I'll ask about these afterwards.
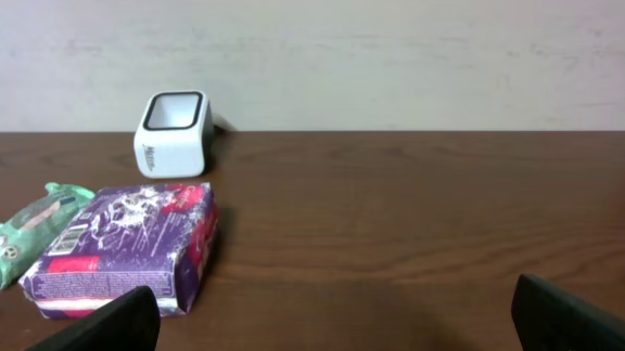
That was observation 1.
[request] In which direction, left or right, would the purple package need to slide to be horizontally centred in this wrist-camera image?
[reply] right
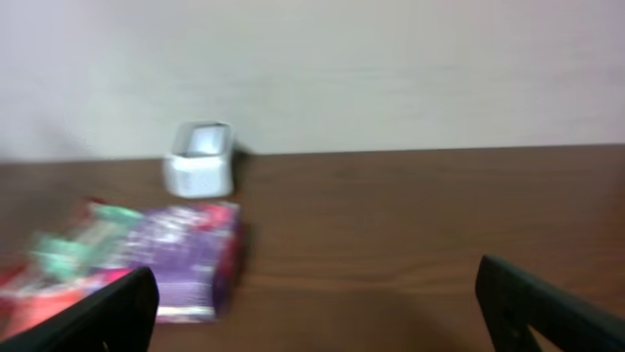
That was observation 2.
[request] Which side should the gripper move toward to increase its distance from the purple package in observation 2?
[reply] right
